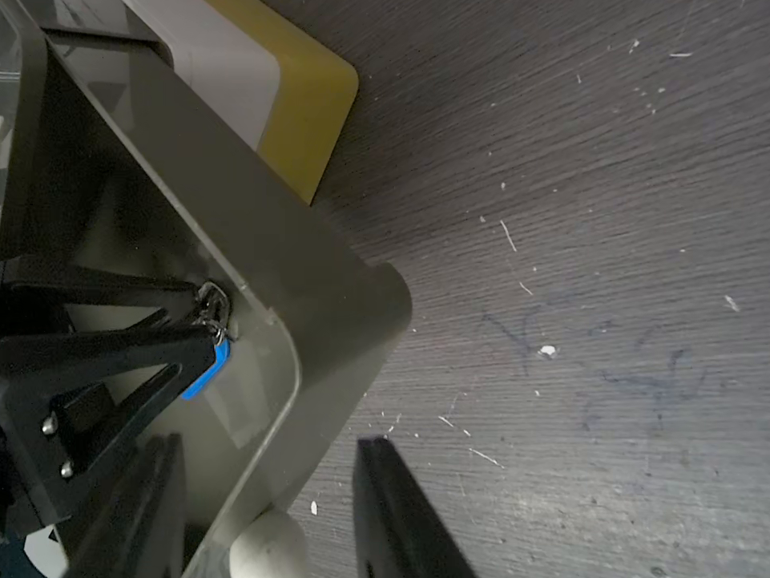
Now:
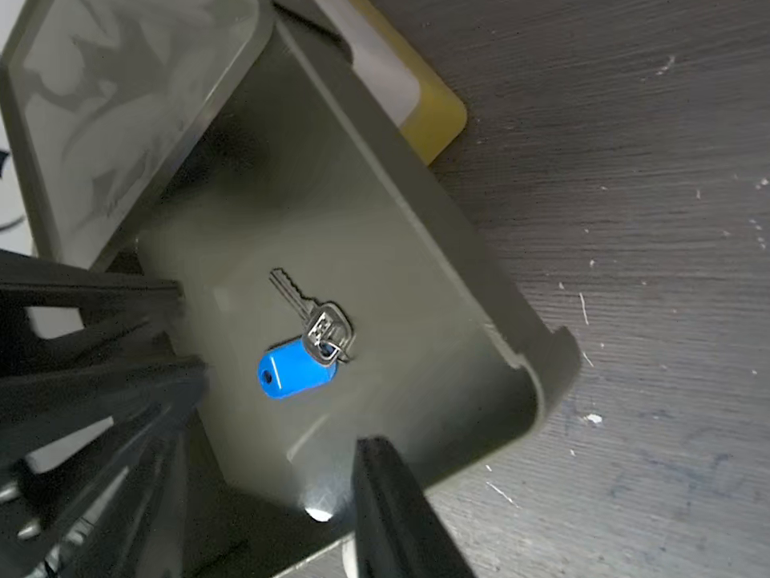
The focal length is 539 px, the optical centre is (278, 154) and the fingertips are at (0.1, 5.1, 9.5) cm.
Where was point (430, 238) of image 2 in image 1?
[187, 213]
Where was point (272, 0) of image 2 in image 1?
[43, 28]
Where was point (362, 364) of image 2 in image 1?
[245, 339]
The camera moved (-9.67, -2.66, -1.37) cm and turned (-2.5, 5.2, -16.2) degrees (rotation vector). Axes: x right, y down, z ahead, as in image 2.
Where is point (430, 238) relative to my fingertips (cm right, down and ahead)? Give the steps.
Match in image 1: (187, 213)
Lens distortion: small
Without the rotation = (187, 213) rotated by (2.5, -5.2, 16.2) degrees = (127, 155)
Disparity in x = 127 - 430 = -303 px
Pixels from centre = 127 - 278 = -151 px
Depth = (focal length × move right - pixels from centre × move ahead) / disparity = (539 × (-9.67) - (-151) × (-1.37)) / (-303) = (-5212.13 - 206.87) / (-303) = -5419 / (-303) = 17.9 cm
Right of the camera ≈ 5.1 cm
Down from the camera ≈ 2.6 cm
From the fingertips = (right, down, depth) - fingertips = (5.1, 2.6, 17.9) - (0.1, 5.1, 9.5) = (5.0, -2.5, 8.4) cm
Between the fingers? no
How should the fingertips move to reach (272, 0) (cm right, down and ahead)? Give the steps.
Match in image 1: (43, 28)
Lens distortion: small
Without the rotation = (43, 28) rotated by (2.5, -5.2, 16.2) degrees = (30, -74)
Disparity in x = 30 - 272 = -242 px
Pixels from centre = 30 - 278 = -248 px
Depth = (focal length × move right - pixels from centre × move ahead) / disparity = (539 × (-9.67) - (-248) × (-1.37)) / (-242) = (-5212.13 - 339.76) / (-242) = -5551.89 / (-242) = 22.9 cm
Right of the camera ≈ -0.3 cm
Down from the camera ≈ -6.1 cm
From the fingertips = (right, down, depth) - fingertips = (-0.3, -6.1, 22.9) - (0.1, 5.1, 9.5) = (-0.4, -11.2, 13.4) cm
Between the fingers? no
